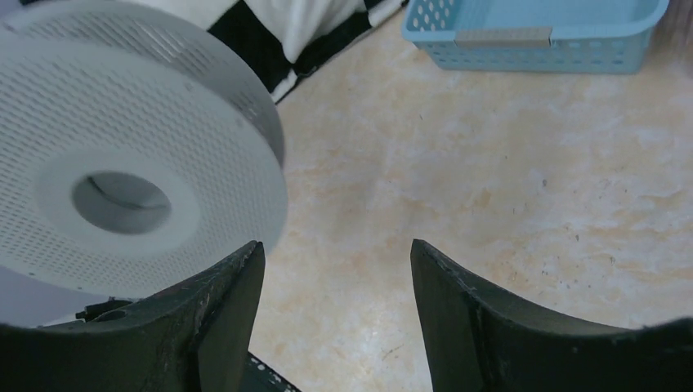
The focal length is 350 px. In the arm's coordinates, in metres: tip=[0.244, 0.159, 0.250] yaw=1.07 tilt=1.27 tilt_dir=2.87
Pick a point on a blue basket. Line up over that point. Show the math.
Blue basket: pixel (542, 36)
Where the gripper would land: (487, 287)
Gap right in the picture ≈ 0.088 m
Gap up in the picture ≈ 0.181 m
Picture right, in the arm's axes = (cos(yaw), sin(yaw)) = (cos(1.07), sin(1.07)) = (0.480, 0.877)
Picture up, in the arm's axes = (-sin(yaw), cos(yaw)) = (-0.877, 0.480)
Move = gap right × picture right + gap up × picture up = 0.088 × (0.480, 0.877) + 0.181 × (-0.877, 0.480) = (-0.116, 0.164) m
New position = tip + move = (0.244, 0.159) + (-0.116, 0.164) = (0.128, 0.323) m
Length of the move = √((-0.116)² + 0.164²) = 0.201 m
Lined up before the move (within 0.02 m)? 0.201 ≥ 0.02, so no
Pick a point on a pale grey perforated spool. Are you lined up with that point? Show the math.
Pale grey perforated spool: pixel (105, 112)
Where the gripper would land: (487, 287)
Gap right in the picture ≈ -0.093 m
Gap up in the picture ≈ 0.065 m
Picture right, in the arm's axes = (cos(yaw), sin(yaw)) = (cos(1.07), sin(1.07)) = (0.480, 0.877)
Picture up, in the arm's axes = (-sin(yaw), cos(yaw)) = (-0.877, 0.480)
Move = gap right × picture right + gap up × picture up = -0.093 × (0.480, 0.877) + 0.065 × (-0.877, 0.480) = (-0.102, -0.050) m
New position = tip + move = (0.244, 0.159) + (-0.102, -0.050) = (0.142, 0.109) m
Length of the move = √((-0.102)² + (-0.050)²) = 0.114 m
Lined up (within 0.02 m)? 0.114 ≥ 0.02, so no
